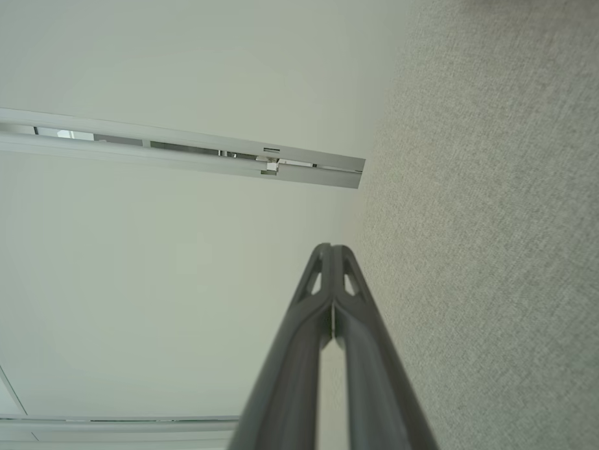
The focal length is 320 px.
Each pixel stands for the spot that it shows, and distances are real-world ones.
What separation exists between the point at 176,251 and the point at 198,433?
0.671m

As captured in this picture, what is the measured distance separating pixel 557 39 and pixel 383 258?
0.208 m

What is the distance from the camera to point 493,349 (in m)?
0.161

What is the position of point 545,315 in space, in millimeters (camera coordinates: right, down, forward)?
(109, 40, 133)

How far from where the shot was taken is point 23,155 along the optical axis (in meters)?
0.571

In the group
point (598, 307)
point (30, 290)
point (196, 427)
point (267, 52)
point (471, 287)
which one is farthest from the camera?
point (196, 427)

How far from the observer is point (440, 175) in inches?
8.66

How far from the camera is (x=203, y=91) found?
21.66 inches

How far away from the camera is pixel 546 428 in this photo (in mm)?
129

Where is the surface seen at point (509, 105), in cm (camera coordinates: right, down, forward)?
(11.1, -6.3, 16.2)

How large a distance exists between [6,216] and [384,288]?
713 mm

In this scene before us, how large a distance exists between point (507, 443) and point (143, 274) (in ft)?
2.324

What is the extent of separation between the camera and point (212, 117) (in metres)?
0.572

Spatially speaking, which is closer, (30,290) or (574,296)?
(574,296)

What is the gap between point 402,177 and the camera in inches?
11.06

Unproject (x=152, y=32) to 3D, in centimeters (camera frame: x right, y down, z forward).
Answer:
(-22.3, -29.4, 49.9)

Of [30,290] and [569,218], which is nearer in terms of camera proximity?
[569,218]

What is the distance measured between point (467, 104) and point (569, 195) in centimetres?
9.6

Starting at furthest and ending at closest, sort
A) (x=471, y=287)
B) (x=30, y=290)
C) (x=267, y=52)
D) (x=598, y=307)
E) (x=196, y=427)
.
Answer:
(x=196, y=427)
(x=30, y=290)
(x=267, y=52)
(x=471, y=287)
(x=598, y=307)

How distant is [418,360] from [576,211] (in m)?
0.151

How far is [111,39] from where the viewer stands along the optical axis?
500 mm

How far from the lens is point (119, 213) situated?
0.636 meters

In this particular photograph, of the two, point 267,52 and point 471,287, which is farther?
point 267,52
